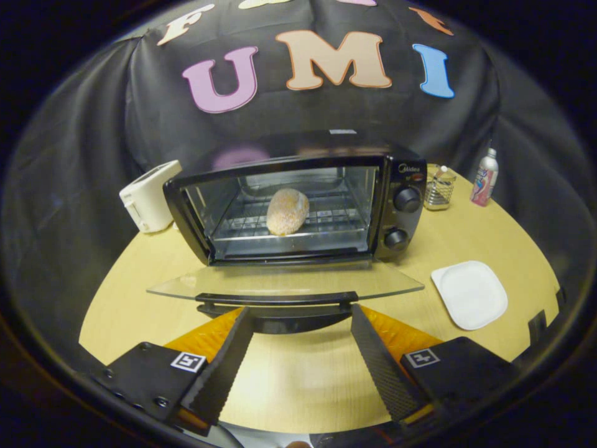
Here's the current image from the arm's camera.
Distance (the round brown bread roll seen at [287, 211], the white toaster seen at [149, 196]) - 40.2 cm.
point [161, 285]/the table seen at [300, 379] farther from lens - Point [161, 285].
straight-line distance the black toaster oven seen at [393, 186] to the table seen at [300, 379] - 30.4 cm.
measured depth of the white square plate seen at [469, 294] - 22.6 cm.
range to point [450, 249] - 32.7 cm.
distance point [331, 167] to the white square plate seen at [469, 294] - 31.6 cm.
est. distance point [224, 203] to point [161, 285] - 23.9 cm.
